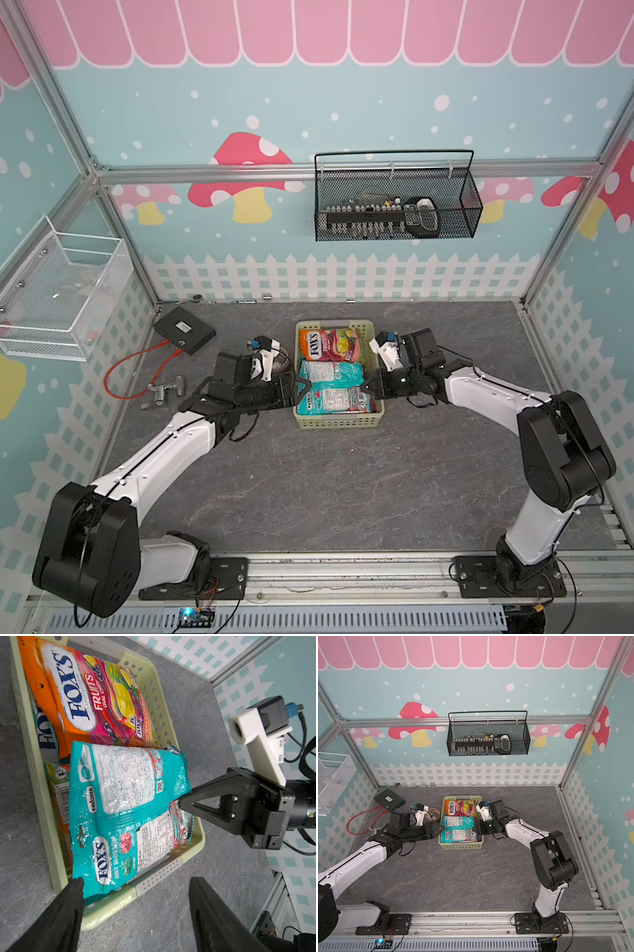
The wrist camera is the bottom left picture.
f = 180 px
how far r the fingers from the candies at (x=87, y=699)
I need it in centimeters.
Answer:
About 18.6cm from the candies at (x=87, y=699).
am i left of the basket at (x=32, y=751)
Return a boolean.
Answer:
False
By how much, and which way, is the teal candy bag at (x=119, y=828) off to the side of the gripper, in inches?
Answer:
Around 0.5in left.
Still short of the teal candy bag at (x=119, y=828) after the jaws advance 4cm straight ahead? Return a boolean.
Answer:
True
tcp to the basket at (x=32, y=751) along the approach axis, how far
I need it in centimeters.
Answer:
Estimated 9.1cm.
